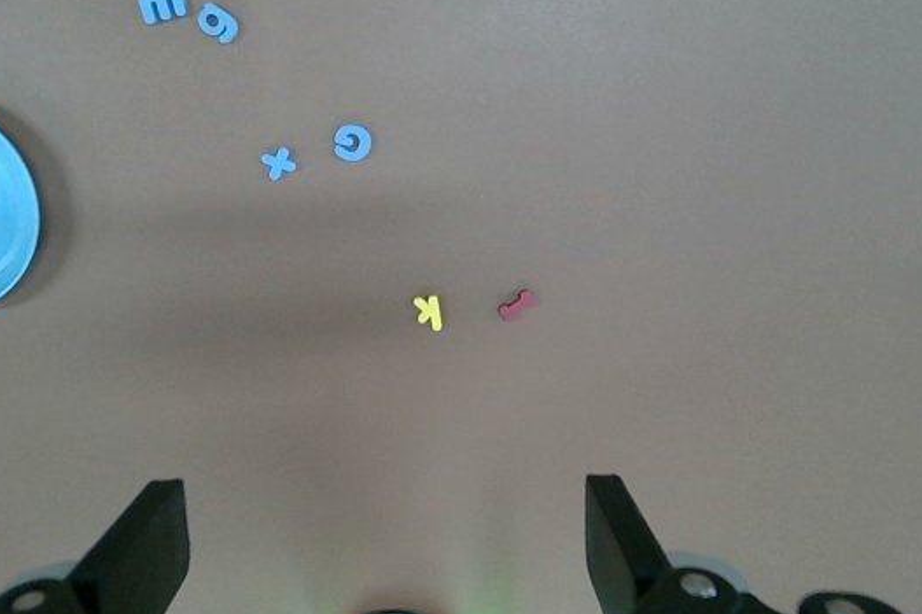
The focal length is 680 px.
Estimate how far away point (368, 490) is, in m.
0.677
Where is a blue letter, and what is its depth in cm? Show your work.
Position in the image: (165, 4)
Endpoints: (140, 10), (184, 0)
Span in pixels = sqrt((184 - 140)**2 + (10 - 0)**2) = 45 px
Real span ~ 4.0 cm
Depth = focal length * real span / span in pixels = 680 * 4.0 / 45 = 60.4 cm
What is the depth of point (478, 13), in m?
0.577
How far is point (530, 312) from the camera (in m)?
0.634
